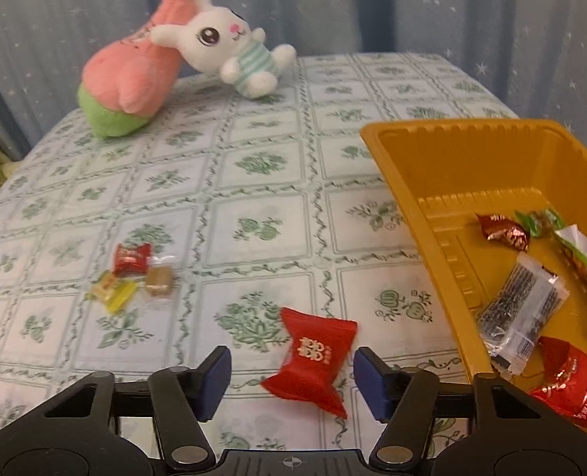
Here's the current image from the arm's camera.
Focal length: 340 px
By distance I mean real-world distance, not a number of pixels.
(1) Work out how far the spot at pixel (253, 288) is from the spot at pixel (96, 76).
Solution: 38.1 cm.
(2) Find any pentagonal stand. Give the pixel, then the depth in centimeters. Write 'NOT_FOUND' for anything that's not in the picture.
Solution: NOT_FOUND
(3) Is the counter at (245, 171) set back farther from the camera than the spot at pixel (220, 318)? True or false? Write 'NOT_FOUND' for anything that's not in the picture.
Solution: True.
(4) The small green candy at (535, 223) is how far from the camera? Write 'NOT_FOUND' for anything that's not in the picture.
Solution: 23.8 cm.
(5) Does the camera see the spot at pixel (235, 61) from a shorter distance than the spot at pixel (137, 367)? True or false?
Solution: False.
